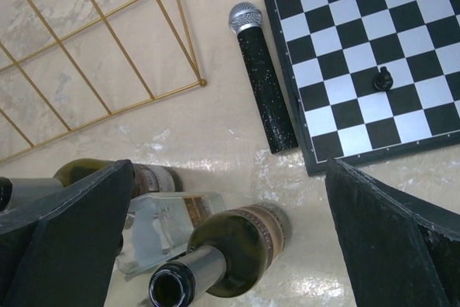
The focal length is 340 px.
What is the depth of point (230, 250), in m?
0.283
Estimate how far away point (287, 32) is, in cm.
49.0
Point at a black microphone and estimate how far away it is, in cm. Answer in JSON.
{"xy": [245, 16], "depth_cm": 48.6}
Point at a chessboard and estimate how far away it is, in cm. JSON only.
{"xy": [416, 5], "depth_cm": 44.1}
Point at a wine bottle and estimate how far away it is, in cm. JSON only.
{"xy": [236, 244], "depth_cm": 28.6}
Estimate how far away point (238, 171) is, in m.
0.500
